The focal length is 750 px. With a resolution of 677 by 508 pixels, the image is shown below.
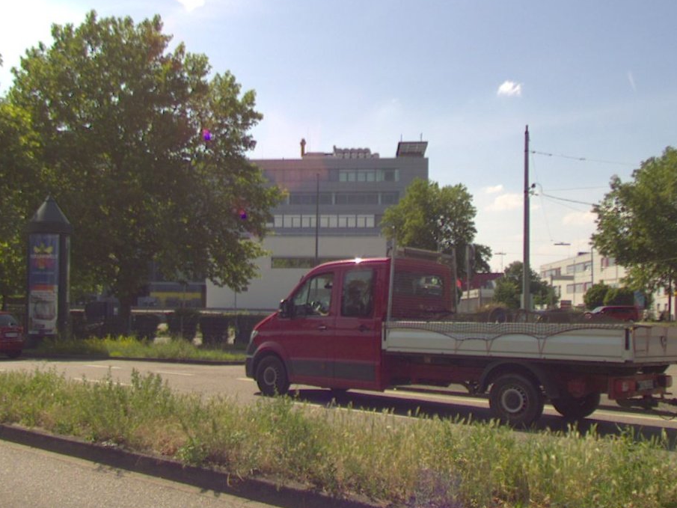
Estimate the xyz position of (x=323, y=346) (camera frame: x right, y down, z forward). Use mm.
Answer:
(-245, 1433, 11825)

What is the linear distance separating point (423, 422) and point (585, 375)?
2.35 m

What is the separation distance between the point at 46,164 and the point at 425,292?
90.7 ft

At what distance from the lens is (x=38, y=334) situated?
24556 millimetres

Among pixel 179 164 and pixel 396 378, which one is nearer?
pixel 396 378

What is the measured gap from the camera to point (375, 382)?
11136mm

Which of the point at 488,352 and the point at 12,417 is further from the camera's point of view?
the point at 488,352

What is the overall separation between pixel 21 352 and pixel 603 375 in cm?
1789

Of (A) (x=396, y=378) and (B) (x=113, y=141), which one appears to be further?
(B) (x=113, y=141)

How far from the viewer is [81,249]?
108 feet

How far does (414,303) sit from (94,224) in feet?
86.6

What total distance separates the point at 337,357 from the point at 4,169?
21.6 meters

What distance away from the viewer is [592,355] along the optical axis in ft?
29.6

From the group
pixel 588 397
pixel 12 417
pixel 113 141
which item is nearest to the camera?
pixel 12 417

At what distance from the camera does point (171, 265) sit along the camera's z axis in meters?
38.4

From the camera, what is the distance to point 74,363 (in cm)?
2216

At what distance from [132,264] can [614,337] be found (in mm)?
27448

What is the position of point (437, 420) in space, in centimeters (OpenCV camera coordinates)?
(134, 221, 1023)

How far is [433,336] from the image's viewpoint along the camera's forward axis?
34.4ft

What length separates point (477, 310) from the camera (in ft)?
38.3

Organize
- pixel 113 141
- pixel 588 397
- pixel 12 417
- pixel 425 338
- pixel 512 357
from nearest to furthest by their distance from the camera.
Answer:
1. pixel 12 417
2. pixel 588 397
3. pixel 512 357
4. pixel 425 338
5. pixel 113 141

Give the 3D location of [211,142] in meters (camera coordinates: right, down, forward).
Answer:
(-6.68, -5.69, 39.08)

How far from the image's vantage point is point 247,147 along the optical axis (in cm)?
3815
